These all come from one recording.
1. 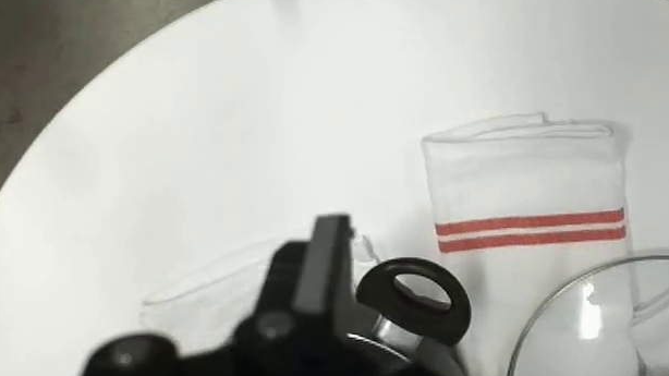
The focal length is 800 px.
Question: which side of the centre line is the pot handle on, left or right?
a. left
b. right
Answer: b. right

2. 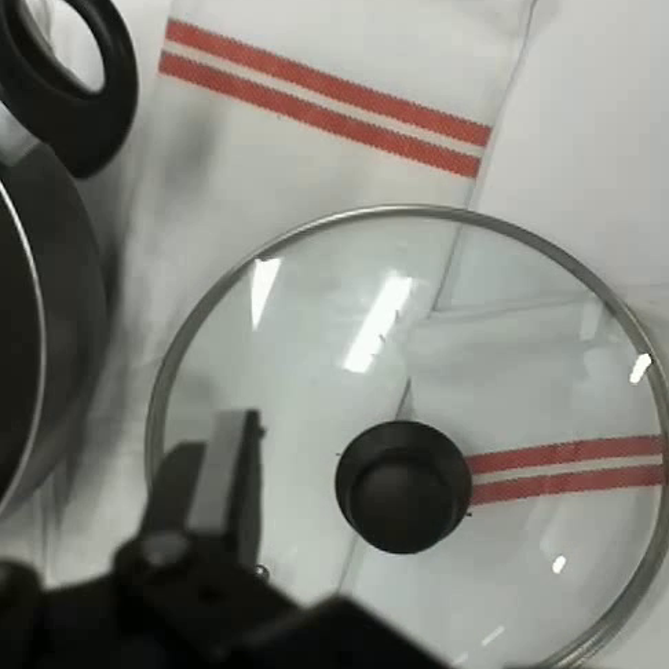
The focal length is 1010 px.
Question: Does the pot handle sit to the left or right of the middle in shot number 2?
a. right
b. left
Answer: b. left

